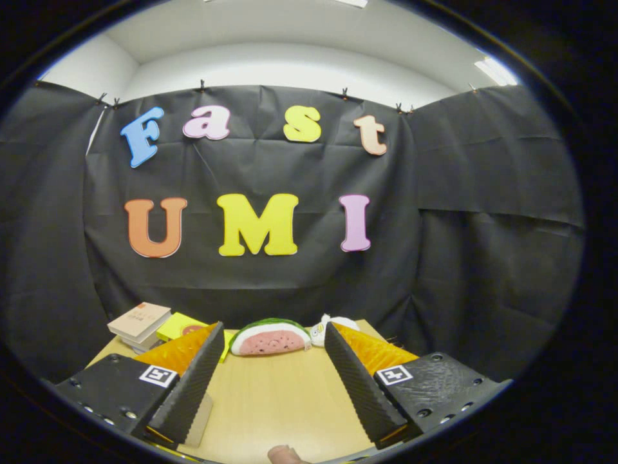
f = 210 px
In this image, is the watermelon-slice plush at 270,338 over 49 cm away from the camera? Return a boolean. True
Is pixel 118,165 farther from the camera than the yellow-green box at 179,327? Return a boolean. True
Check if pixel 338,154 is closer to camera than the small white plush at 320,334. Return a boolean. False
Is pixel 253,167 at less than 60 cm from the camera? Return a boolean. False
